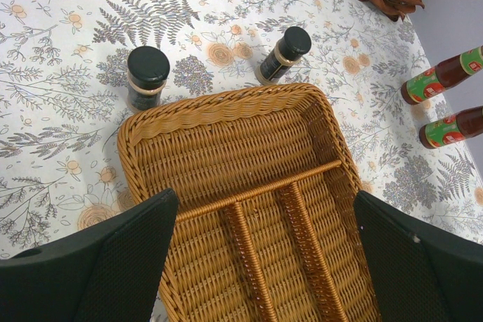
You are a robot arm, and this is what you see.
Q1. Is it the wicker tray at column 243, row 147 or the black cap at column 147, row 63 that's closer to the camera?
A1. black cap

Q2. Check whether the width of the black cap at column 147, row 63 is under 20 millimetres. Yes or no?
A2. No.

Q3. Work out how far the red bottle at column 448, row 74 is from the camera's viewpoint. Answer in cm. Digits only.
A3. 53.9

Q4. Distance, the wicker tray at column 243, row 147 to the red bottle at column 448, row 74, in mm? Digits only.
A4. 397

